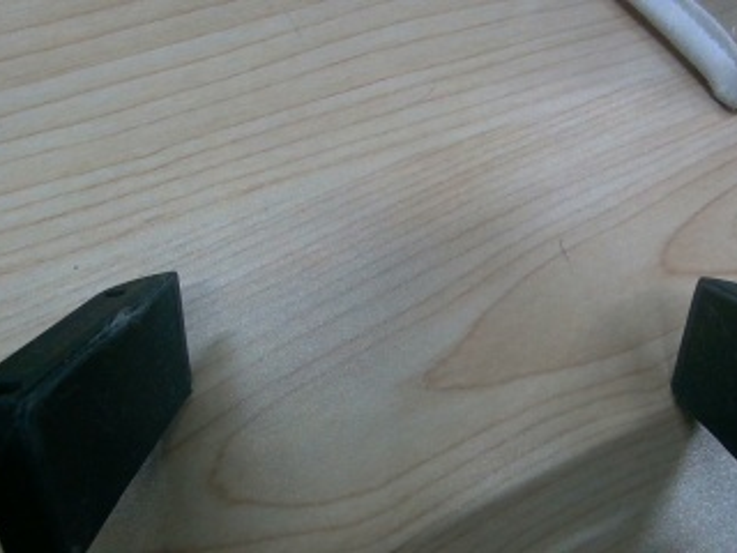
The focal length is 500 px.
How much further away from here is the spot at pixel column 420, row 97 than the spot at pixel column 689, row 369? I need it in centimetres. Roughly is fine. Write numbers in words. Five centimetres
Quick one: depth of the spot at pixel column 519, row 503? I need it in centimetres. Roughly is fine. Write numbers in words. Nine centimetres
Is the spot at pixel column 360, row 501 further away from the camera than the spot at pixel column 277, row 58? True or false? False
